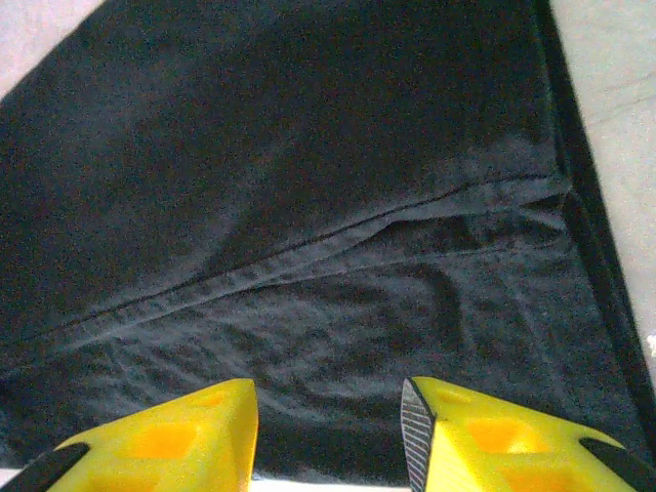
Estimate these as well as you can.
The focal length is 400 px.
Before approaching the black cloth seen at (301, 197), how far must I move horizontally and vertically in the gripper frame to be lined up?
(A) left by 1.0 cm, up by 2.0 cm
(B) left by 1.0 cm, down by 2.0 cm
(A) left by 1.0 cm, up by 2.0 cm
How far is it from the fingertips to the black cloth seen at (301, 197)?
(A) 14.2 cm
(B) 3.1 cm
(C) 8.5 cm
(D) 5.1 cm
(C) 8.5 cm
